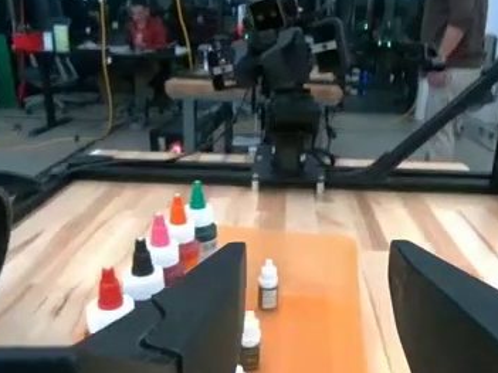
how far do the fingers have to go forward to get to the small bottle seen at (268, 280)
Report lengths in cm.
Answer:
28.4 cm
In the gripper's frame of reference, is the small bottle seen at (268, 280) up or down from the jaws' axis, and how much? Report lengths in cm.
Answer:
down 18.0 cm
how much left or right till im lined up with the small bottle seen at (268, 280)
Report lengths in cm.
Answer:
left 2.2 cm
